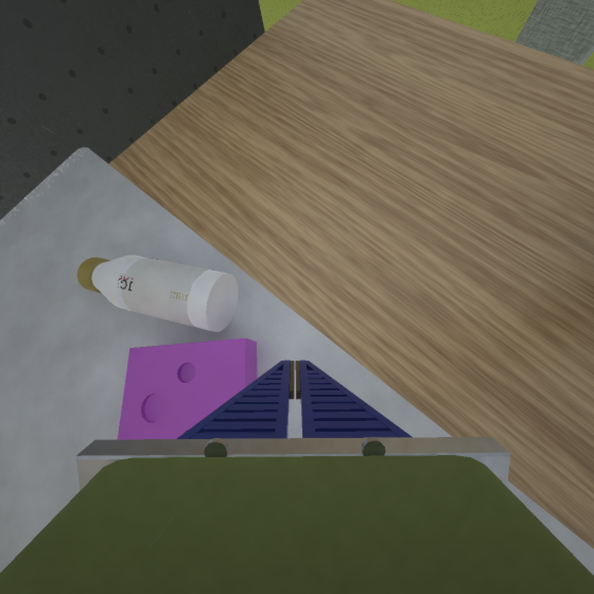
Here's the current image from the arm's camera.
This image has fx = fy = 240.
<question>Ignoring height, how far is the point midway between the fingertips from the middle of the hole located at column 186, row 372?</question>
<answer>86 millimeters</answer>
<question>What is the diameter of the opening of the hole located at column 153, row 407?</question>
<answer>19 millimeters</answer>
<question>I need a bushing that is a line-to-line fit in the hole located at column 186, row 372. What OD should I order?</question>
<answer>14 millimeters</answer>
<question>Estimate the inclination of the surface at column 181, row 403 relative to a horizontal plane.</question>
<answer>0 deg</answer>
